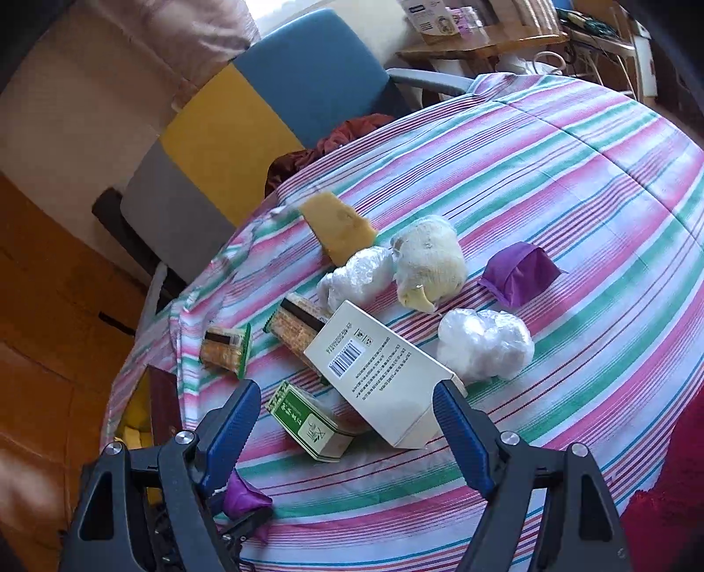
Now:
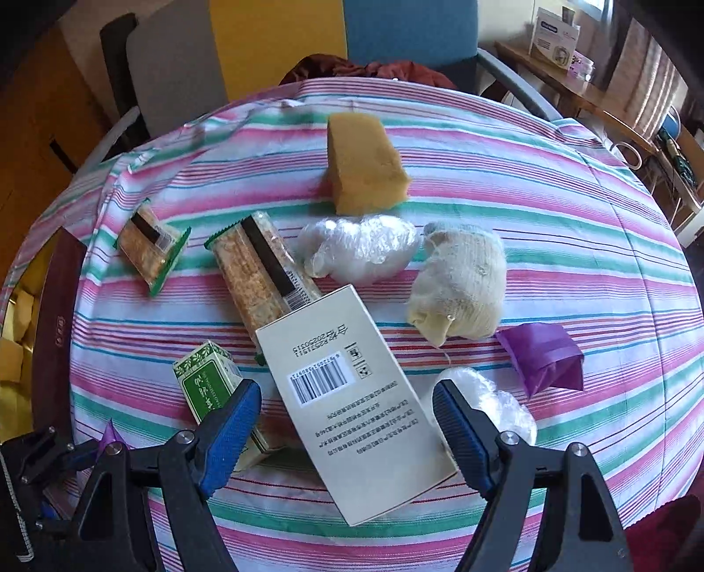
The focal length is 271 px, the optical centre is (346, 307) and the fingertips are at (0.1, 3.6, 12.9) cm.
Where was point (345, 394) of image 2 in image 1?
[362, 359]
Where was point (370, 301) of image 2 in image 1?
[382, 310]
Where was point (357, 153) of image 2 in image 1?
[325, 223]
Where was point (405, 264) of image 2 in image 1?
[391, 274]
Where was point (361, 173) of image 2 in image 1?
[335, 234]
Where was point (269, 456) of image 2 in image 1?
[350, 442]
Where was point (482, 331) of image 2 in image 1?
[451, 283]
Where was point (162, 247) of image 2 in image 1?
[235, 344]
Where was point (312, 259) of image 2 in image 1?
[328, 302]
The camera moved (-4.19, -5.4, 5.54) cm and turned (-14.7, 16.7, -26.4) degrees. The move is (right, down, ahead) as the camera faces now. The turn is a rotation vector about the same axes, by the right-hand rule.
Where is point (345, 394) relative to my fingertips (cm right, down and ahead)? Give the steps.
Same point in image 1: (362, 359)
Lens distortion: small
Corrected for the turn = (362, 359) rotated by (14.7, -16.7, 26.4) degrees = (275, 275)
Disparity in y = 275 − 394 = -119 px
Pixels from centre = 275 − 307 = -32 px
Depth = (focal length × move down − pixels from centre × move ahead) ÷ disparity = (271 × (-5.4) − (-32) × 5.54) ÷ (-119) = (-1463.4 − (-177.28)) ÷ (-119) = -1286.12 ÷ (-119) = 10.8 cm
Right of the camera = (x − centre x) × depth ÷ focal length = (345 − 346) × 10.8 ÷ 271 = 0.0 cm
Down from the camera = (y − centre y) × depth ÷ focal length = (394 − 307) × 10.8 ÷ 271 = 3.5 cm
From the fingertips = (right, down, depth) − fingertips = (0.0, 3.5, 10.8) − (0.1, 3.6, 12.9) = (-0.1, -0.1, -2.1) cm
If I closed now, would that point be between the fingertips? yes
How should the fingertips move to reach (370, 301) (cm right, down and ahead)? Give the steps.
Same point in image 1: (382, 310)
Lens distortion: small
Corrected for the turn = (382, 310) rotated by (14.7, -16.7, 26.4) degrees = (316, 239)
Disparity in y = 239 − 301 = -62 px
Pixels from centre = 239 − 307 = -68 px
Depth = (focal length × move down − pixels from centre × move ahead) ÷ disparity = (271 × (-5.4) − (-68) × 5.54) ÷ (-62) = (-1463.4 − (-376.72)) ÷ (-62) = -1086.68 ÷ (-62) = 17.5 cm
Right of the camera = (x − centre x) × depth ÷ focal length = (370 − 346) × 17.5 ÷ 271 = 1.5 cm
Down from the camera = (y − centre y) × depth ÷ focal length = (301 − 307) × 17.5 ÷ 271 = -0.4 cm
From the fingertips = (right, down, depth) − fingertips = (1.5, -0.4, 17.5) − (0.1, 3.6, 12.9) = (1.4, -4.0, 4.6) cm
If I closed now, would that point be between the fingertips? no
